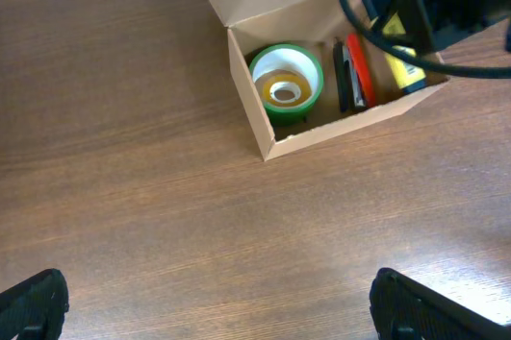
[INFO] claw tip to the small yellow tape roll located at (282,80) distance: 362 mm.
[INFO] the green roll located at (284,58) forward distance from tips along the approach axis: 341 mm.
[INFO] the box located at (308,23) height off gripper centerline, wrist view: Up: 70 mm.
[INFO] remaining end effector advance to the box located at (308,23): 367 mm.
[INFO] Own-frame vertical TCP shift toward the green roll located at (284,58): Up.
